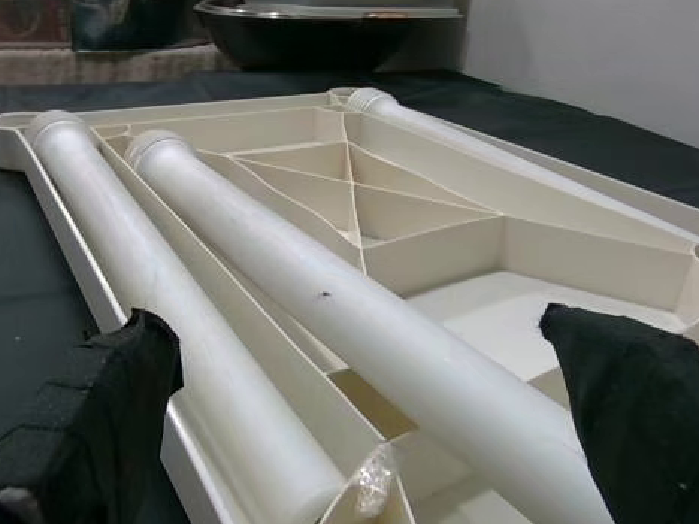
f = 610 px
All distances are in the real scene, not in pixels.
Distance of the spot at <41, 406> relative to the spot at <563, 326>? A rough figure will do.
Somewhere around 8 cm.
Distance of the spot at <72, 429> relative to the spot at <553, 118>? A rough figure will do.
Somewhere around 76 cm.
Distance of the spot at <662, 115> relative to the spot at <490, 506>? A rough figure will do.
Somewhere around 67 cm.
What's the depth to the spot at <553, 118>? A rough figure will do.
Depth: 75 cm.
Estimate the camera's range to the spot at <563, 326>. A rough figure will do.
I'd estimate 10 cm.
